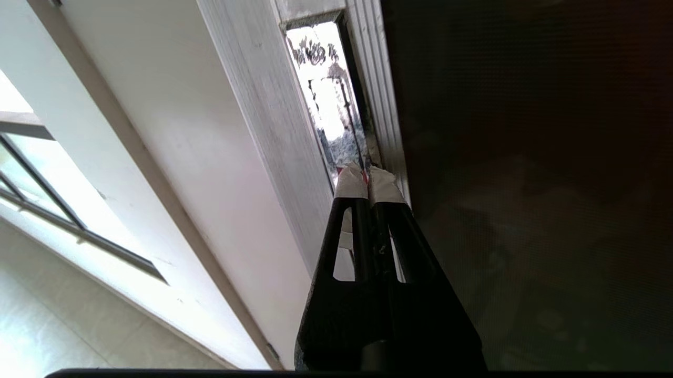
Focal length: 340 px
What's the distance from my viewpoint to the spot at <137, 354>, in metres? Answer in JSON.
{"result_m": 1.817}
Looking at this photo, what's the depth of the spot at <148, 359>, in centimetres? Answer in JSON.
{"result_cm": 177.3}
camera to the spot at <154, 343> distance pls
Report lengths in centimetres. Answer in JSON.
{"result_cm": 183.4}
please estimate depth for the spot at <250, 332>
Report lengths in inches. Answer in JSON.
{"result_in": 42.6}
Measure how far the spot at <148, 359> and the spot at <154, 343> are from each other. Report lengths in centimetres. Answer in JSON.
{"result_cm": 8.5}
